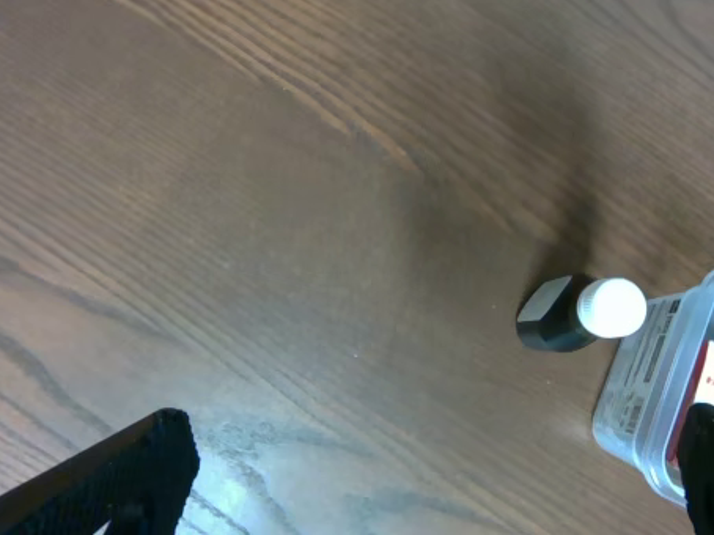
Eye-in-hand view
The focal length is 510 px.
> How wide is the white cap, for grasping purposes? Measure in mm. Tell me briefly.
Best guess: 34 mm.
